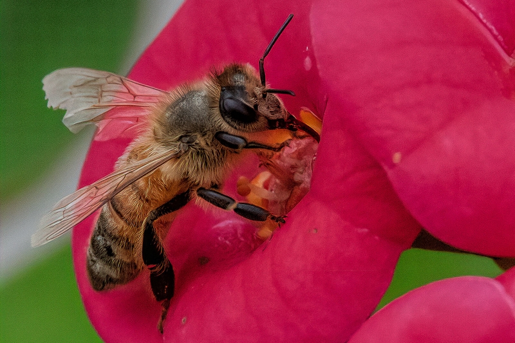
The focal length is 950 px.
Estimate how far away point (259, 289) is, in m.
0.040
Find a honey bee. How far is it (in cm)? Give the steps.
Location: (160, 163)
Opposite edges: (42, 243), (291, 14)
Apparent span = sqrt((291 - 42)**2 + (243 - 14)**2) = 338 px
Actual span ~ 1.6 cm
Distance from the camera = focal length * actual span / apparent span = 950 * 1.6 / 338 = 4.5 cm
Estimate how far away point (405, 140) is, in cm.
3.5
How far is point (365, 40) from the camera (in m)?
0.036
